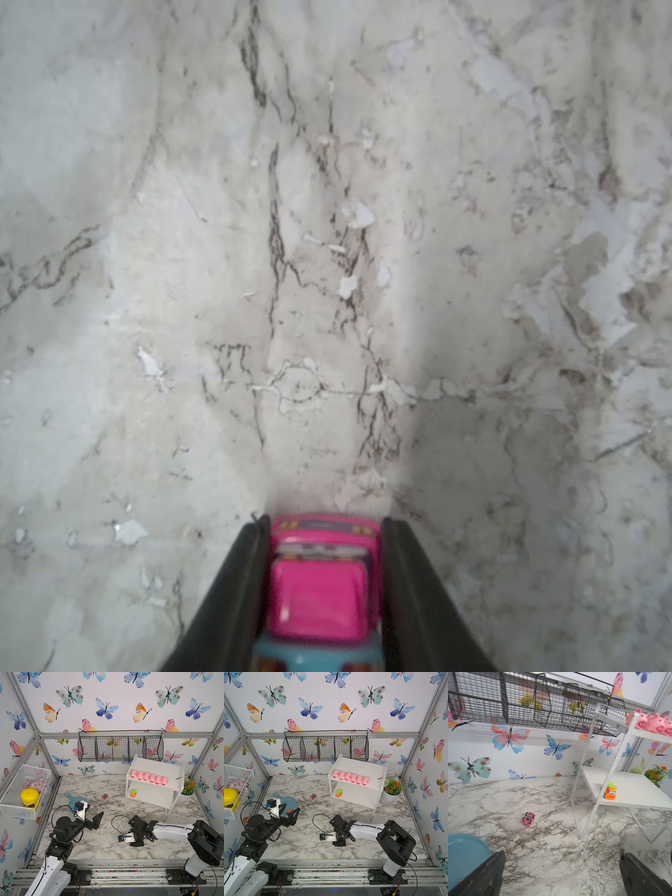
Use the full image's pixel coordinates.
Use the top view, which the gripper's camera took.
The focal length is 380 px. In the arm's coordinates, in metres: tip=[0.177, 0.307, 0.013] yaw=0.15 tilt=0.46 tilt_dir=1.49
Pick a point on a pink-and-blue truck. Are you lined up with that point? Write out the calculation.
Pink-and-blue truck: at (318, 582)
Going straight down, the gripper lands at: (317, 548)
Offset right in the picture ≈ -0.002 m
Offset up in the picture ≈ 0.005 m (measured parallel to the ground, though from here the point appears below the landing spot)
Picture right, in the arm's axes = (cos(yaw), sin(yaw)) = (cos(0.15), sin(0.15)) = (0.989, 0.149)
Picture up, in the arm's axes = (-sin(yaw), cos(yaw)) = (-0.149, 0.989)
Move = offset right * picture right + offset up * picture up = -0.002 * (0.989, 0.149) + 0.005 * (-0.149, 0.989) = (-0.003, 0.005) m
Goal = tip + move = (0.177, 0.307) + (-0.003, 0.005) = (0.174, 0.312) m
Length of the move = sqrt((-0.003)^2 + 0.005^2) = 0.006 m
Lined up (within 0.02 m)? 0.006 < 0.02, so yes
